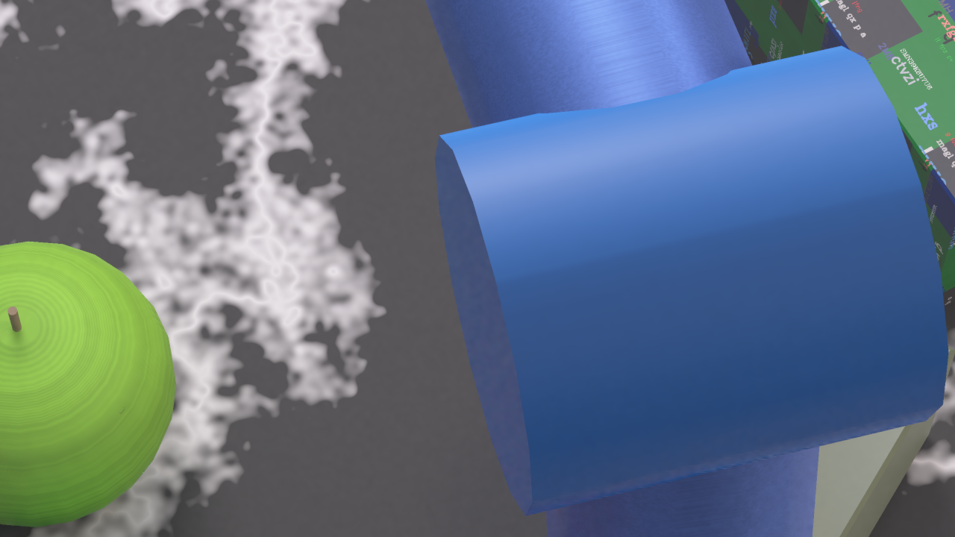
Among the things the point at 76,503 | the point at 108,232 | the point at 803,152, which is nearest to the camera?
the point at 803,152

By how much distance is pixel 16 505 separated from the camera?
878 millimetres

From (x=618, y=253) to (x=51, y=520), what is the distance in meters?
0.439

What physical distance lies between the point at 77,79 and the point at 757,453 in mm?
515

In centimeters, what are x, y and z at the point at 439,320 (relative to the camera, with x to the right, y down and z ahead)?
(-1.1, 1.5, 94.9)

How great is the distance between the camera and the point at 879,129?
1.599 ft

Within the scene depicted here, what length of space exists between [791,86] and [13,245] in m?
0.434

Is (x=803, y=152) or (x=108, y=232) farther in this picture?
(x=108, y=232)

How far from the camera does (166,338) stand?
35.37 inches

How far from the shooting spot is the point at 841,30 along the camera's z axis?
91.6cm

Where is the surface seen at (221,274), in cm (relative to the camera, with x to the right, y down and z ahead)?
(-7.4, 0.2, 95.5)

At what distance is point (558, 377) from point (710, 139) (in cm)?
4.2

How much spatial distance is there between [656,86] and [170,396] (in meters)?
0.412

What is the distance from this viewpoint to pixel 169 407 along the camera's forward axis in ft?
2.933

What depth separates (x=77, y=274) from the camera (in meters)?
0.882

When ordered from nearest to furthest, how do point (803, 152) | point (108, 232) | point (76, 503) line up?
1. point (803, 152)
2. point (76, 503)
3. point (108, 232)

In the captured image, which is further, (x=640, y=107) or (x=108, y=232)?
(x=108, y=232)

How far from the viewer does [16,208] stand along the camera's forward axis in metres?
0.964

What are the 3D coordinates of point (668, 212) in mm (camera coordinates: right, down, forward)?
(28, -8, 481)

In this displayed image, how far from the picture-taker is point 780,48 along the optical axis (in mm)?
960

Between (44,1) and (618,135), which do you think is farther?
(44,1)

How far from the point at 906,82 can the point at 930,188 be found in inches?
1.19

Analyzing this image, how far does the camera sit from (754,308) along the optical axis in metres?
0.480
